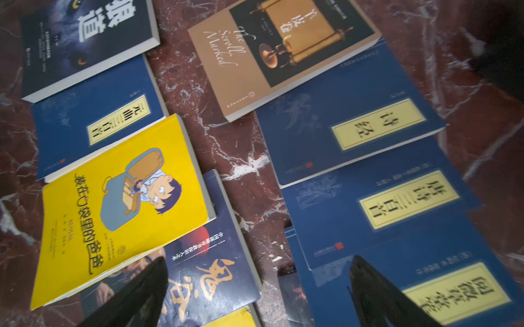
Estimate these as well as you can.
The navy books: nearer than 0.4 metres to the end effector's fingertips?
Answer:
yep
